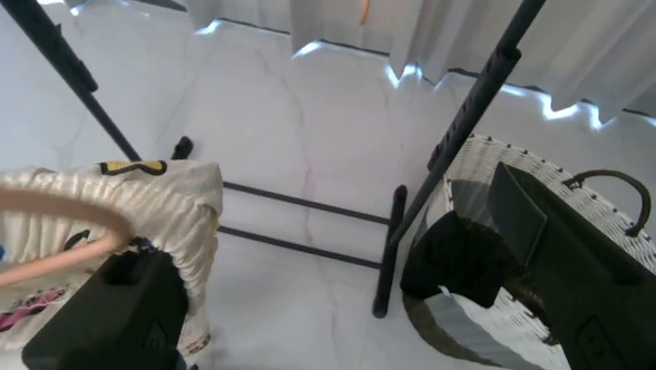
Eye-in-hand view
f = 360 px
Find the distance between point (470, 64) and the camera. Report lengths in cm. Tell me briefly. 136.1 cm, roughly.
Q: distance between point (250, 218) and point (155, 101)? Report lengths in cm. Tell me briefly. Just about 57.5 cm.
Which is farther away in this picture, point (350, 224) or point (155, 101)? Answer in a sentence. Point (155, 101) lies farther out.
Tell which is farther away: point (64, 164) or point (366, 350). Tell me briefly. Probably point (64, 164).
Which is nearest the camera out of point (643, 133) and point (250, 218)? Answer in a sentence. Pretty sure it's point (250, 218).
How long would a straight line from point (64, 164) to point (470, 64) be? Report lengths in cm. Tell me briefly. Close to 145.2 cm.
